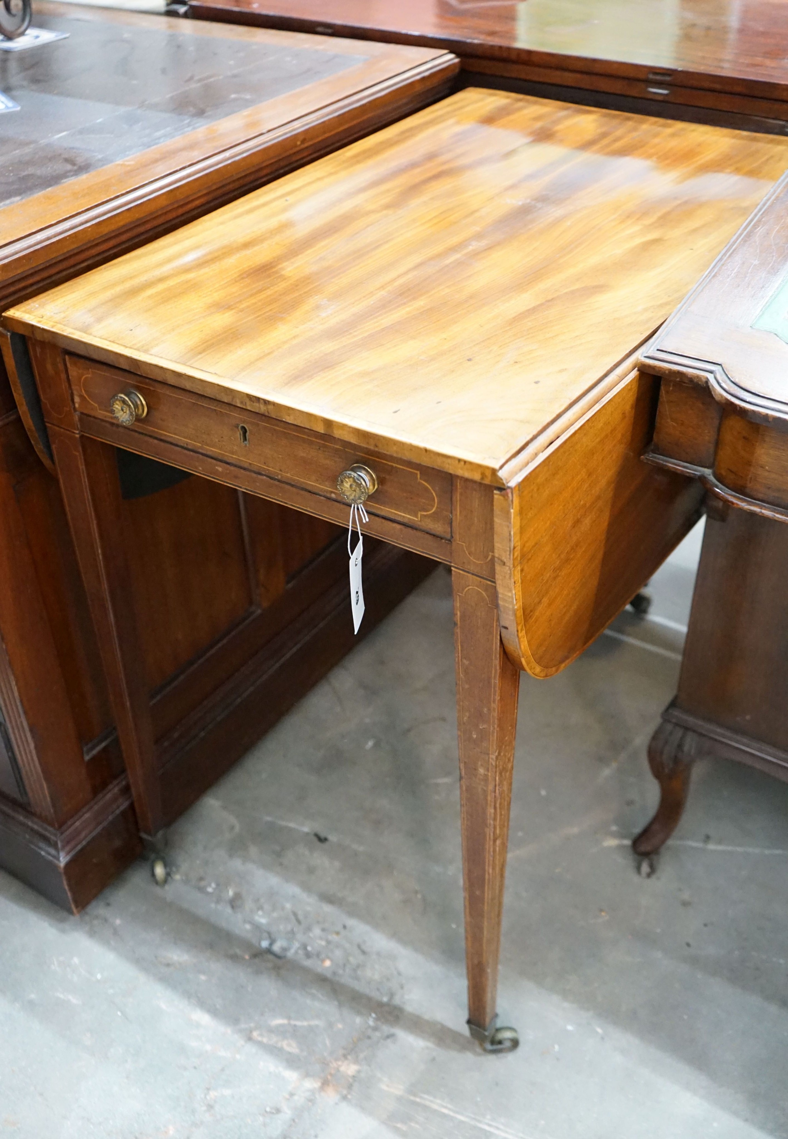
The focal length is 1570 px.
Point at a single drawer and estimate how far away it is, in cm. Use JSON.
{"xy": [264, 444], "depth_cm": 167.1}
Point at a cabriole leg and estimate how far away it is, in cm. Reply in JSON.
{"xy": [670, 781], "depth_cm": 221.3}
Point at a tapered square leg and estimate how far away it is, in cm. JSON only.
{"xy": [483, 792], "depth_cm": 177.6}
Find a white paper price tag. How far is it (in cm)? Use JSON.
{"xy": [357, 566], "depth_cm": 169.2}
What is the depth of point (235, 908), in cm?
225.2
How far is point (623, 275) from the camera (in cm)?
179.8
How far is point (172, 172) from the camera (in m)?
1.93
